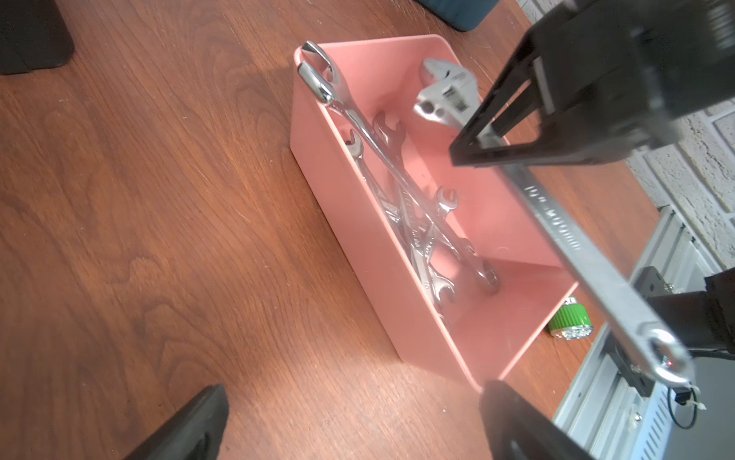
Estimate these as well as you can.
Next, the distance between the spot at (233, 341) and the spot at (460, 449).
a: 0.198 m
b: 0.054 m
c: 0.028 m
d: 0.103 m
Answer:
a: 0.198 m
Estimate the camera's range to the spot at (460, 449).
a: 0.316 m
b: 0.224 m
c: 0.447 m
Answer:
b: 0.224 m
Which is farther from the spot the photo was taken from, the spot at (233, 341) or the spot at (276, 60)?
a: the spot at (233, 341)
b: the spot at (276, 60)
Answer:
b: the spot at (276, 60)
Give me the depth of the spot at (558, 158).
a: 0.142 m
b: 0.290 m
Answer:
a: 0.142 m
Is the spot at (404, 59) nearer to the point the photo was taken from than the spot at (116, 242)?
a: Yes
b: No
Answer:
b: No
